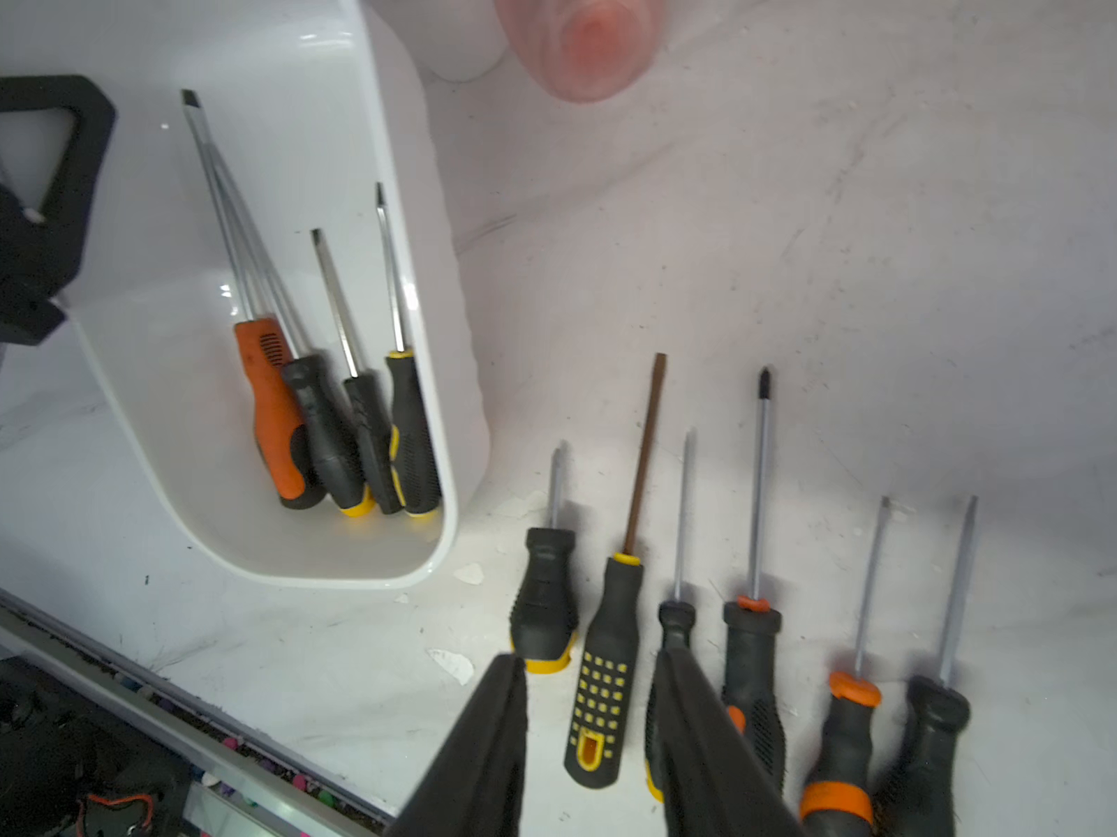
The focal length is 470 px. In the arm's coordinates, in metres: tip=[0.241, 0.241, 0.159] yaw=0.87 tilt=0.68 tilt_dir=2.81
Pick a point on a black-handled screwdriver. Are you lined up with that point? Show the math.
Black-handled screwdriver: pixel (676, 614)
Spot straight below the gripper: (672, 574)
Offset right in the picture ≈ 0.003 m
Offset up in the picture ≈ -0.014 m
Picture right, in the arm's axes = (cos(yaw), sin(yaw)) = (cos(0.87), sin(0.87)) = (0.645, 0.764)
Picture up, in the arm's axes = (-sin(yaw), cos(yaw)) = (-0.764, 0.645)
Move = offset right × picture right + offset up × picture up = 0.003 × (0.645, 0.764) + (-0.014) × (-0.764, 0.645) = (0.013, -0.007) m
New position = tip + move = (0.241, 0.241) + (0.013, -0.007) = (0.254, 0.234) m
Distance to move = √(0.013² + (-0.007)²) = 0.015 m
Lined up (within 0.02 m)? 0.015 < 0.02, so yes
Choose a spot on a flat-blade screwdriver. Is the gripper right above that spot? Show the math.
Flat-blade screwdriver: pixel (750, 617)
Spot straight below the gripper: (672, 574)
Offset right in the picture ≈ 0.036 m
Offset up in the picture ≈ -0.013 m
Picture right, in the arm's axes = (cos(yaw), sin(yaw)) = (cos(0.87), sin(0.87)) = (0.645, 0.764)
Picture up, in the arm's axes = (-sin(yaw), cos(yaw)) = (-0.764, 0.645)
Move = offset right × picture right + offset up × picture up = 0.036 × (0.645, 0.764) + (-0.013) × (-0.764, 0.645) = (0.033, 0.019) m
New position = tip + move = (0.241, 0.241) + (0.033, 0.019) = (0.274, 0.260) m
Distance to move = √(0.033² + 0.019²) = 0.038 m
Lined up (within 0.02 m)? 0.038 ≥ 0.02, so no
